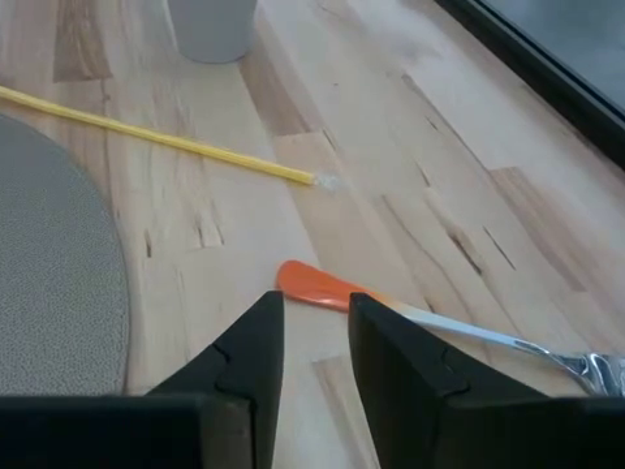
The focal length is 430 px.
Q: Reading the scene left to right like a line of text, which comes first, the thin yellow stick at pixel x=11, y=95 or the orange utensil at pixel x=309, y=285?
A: the thin yellow stick
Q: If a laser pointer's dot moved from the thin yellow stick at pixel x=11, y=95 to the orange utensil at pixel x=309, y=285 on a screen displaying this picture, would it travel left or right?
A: right
